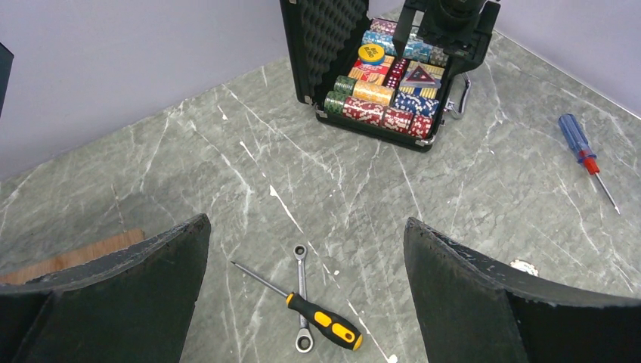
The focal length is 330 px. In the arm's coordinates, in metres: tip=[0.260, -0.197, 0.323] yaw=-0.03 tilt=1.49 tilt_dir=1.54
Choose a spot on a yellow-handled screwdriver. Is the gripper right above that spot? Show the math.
Yellow-handled screwdriver: pixel (332, 324)
Spot straight below the gripper: (323, 339)
Error right in the picture ≈ 0.013 m
Error up in the picture ≈ 0.011 m
Picture right, in the arm's axes = (cos(yaw), sin(yaw)) = (cos(-0.03), sin(-0.03)) = (1.000, -0.030)
Picture up, in the arm's axes = (-sin(yaw), cos(yaw)) = (0.030, 1.000)
Move = error right × picture right + error up × picture up = 0.013 × (1.000, -0.030) + 0.011 × (0.030, 1.000) = (0.013, 0.011) m
New position = tip + move = (0.260, -0.197) + (0.013, 0.011) = (0.273, -0.186) m
Length of the move = √(0.013² + 0.011²) = 0.017 m
Lined up (within 0.02 m)? 0.017 < 0.02, so yes
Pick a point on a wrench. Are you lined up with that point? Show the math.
Wrench: pixel (303, 338)
Spot straight below the gripper: (323, 339)
Error right in the picture ≈ -0.024 m
Error up in the picture ≈ 0.000 m
Picture right, in the arm's axes = (cos(yaw), sin(yaw)) = (cos(-0.03), sin(-0.03)) = (1.000, -0.030)
Picture up, in the arm's axes = (-sin(yaw), cos(yaw)) = (0.030, 1.000)
Move = error right × picture right + error up × picture up = -0.024 × (1.000, -0.030) + 0.000 × (0.030, 1.000) = (-0.024, 0.001) m
New position = tip + move = (0.260, -0.197) + (-0.024, 0.001) = (0.236, -0.196) m
Length of the move = √((-0.024)² + 0.001²) = 0.024 m
Lined up (within 0.02 m)? 0.024 ≥ 0.02, so no
